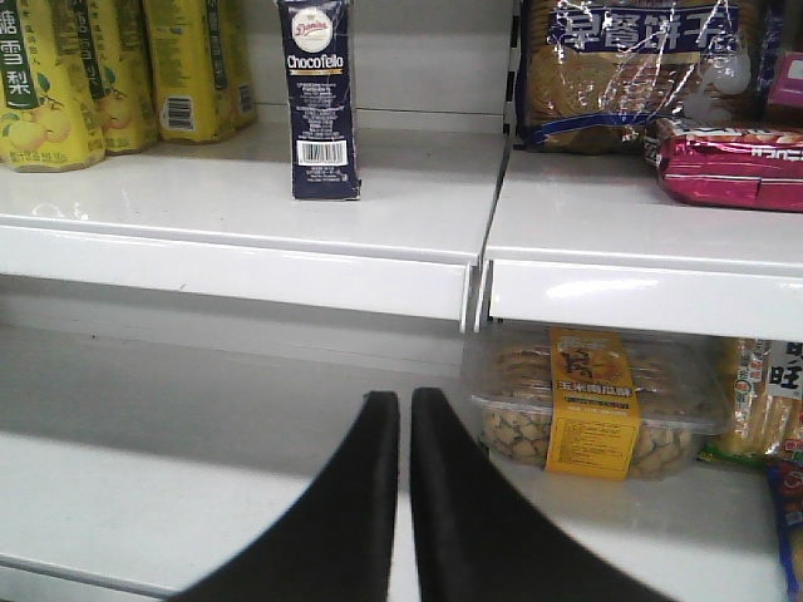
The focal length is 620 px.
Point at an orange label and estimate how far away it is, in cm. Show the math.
Location: (589, 401)
Edges: (554, 401), (639, 405)
Size in the image = √((639 − 554)² + (405 − 401)²) = 85 px
Physical size ≈ 7.3 cm
Depth = focal length × physical size / size in the image = 620 × 7.3 / 85 = 53.2 cm
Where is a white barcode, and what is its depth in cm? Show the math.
Location: (323, 153)
Edges: (297, 153), (345, 153)
Size in the image = 345 − 297 = 48 px
Physical size ≈ 3.0 cm
Depth = focal length × physical size / size in the image = 620 × 3.0 / 48 = 38.8 cm
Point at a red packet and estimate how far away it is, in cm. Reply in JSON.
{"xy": [739, 164], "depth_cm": 34.7}
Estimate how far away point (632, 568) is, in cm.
49.9
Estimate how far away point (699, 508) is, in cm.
56.0
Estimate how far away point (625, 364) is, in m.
0.605
